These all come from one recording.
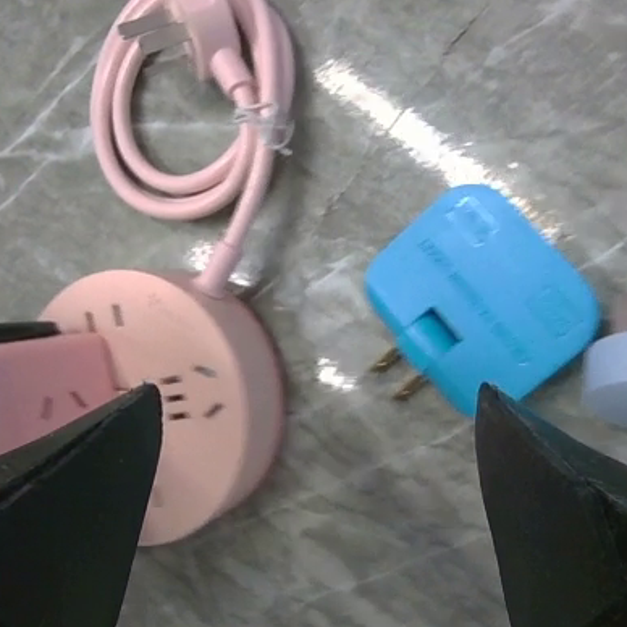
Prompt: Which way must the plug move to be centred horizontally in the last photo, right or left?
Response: left

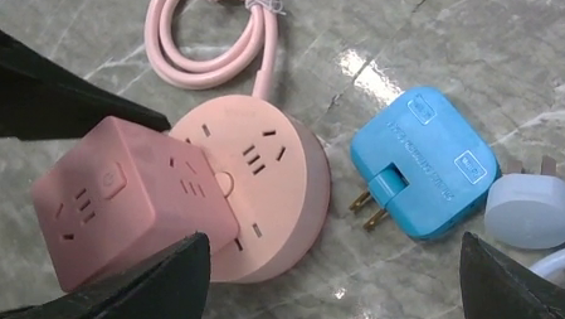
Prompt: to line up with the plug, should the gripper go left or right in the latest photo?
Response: right

